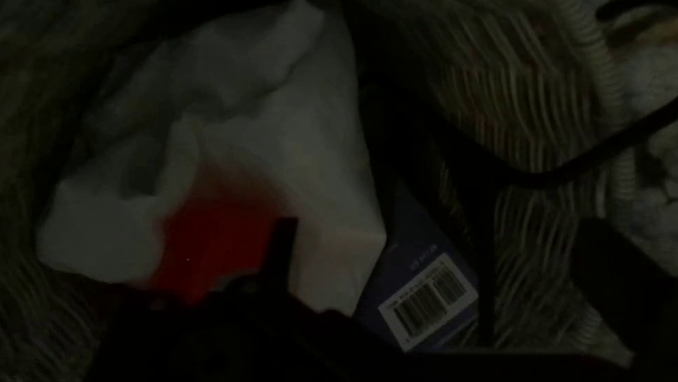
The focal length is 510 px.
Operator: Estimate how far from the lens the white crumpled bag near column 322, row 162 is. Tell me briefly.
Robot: Around 25.9 cm.
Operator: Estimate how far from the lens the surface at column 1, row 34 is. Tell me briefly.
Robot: Around 15.4 cm.
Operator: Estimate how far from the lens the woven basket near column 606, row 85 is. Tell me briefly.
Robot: Around 18.3 cm.
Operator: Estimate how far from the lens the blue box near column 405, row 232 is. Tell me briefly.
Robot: Around 29.6 cm.
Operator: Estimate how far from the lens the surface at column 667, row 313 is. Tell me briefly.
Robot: Around 9.9 cm.
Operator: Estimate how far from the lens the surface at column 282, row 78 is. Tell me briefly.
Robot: Around 23.6 cm.
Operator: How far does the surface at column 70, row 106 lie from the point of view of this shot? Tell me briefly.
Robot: Its depth is about 26.3 cm.
